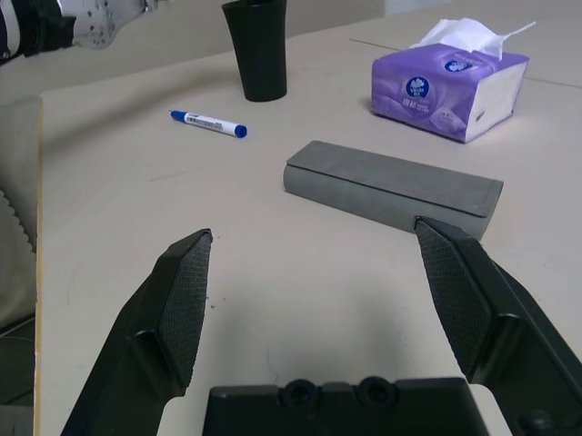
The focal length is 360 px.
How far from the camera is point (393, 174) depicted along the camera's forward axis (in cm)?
25.6

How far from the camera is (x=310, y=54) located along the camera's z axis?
0.69 m

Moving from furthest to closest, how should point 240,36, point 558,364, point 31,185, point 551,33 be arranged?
point 31,185
point 551,33
point 240,36
point 558,364

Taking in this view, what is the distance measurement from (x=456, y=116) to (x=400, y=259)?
18.4 centimetres

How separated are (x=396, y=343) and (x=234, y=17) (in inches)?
16.06

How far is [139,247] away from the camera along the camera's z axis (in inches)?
10.41

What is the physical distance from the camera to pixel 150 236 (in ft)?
0.90

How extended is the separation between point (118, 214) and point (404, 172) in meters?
0.23

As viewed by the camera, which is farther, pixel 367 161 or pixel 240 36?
pixel 240 36

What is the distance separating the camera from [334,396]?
0.203 ft

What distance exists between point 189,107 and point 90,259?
30.4cm

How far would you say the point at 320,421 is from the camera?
5.8cm

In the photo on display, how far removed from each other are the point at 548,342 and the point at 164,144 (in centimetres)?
40.4

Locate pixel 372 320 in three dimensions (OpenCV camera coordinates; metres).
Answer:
(0.046, 0.055, 0.191)

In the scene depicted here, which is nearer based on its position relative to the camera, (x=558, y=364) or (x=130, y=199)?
(x=558, y=364)

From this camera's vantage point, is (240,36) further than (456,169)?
Yes

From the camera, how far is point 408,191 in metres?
0.24

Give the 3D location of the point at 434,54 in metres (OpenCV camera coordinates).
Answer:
(0.145, -0.159, 0.348)

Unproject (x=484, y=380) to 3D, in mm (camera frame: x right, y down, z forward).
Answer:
(48, 39, 86)

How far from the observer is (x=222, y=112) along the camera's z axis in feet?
1.56

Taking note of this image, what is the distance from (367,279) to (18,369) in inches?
55.55

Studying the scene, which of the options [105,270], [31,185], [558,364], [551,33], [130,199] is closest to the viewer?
[558,364]

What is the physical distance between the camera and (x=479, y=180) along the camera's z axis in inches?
9.49
